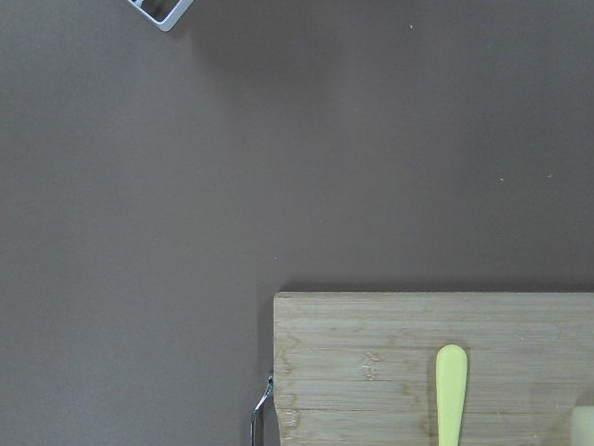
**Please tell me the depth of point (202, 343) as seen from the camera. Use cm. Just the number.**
36.5

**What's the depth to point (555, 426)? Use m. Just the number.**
0.340

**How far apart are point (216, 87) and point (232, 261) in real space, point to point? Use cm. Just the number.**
13.7

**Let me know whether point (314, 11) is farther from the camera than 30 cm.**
yes

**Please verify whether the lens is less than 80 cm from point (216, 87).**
yes

